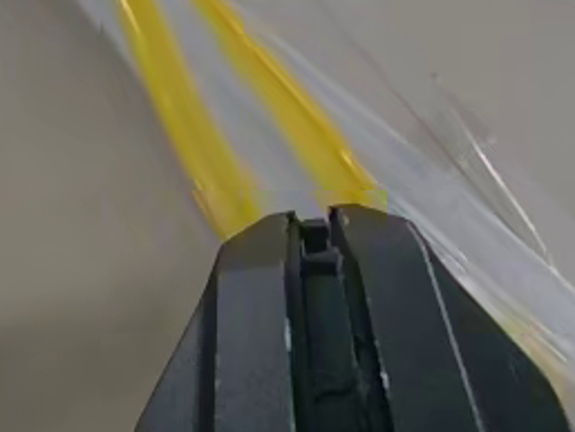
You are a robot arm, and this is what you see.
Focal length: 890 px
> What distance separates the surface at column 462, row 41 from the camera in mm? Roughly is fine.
290 mm.
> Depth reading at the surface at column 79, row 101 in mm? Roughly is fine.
184 mm.
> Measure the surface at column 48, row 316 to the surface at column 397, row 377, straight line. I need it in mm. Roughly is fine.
98 mm.
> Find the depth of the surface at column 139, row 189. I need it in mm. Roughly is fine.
180 mm.
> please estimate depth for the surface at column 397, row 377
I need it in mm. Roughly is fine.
68 mm.
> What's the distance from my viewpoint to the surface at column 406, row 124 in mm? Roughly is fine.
247 mm.
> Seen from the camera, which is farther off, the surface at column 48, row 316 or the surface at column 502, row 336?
The surface at column 48, row 316.
